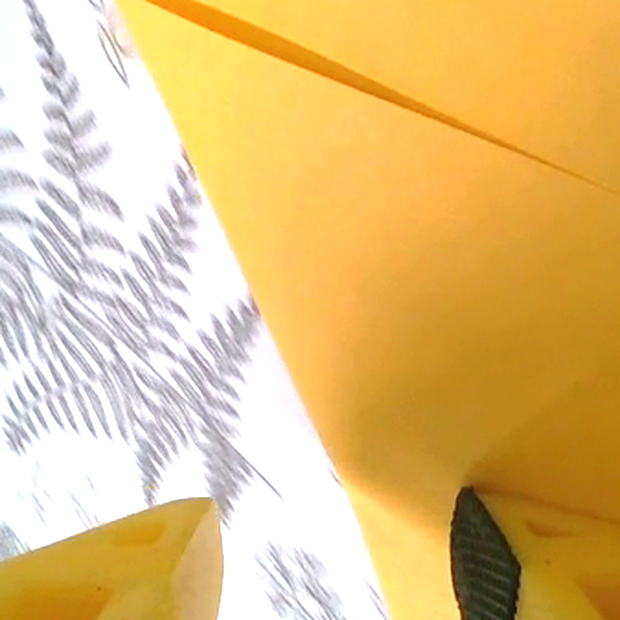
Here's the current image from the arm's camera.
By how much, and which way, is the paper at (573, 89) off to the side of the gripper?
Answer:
Right: 2 cm.
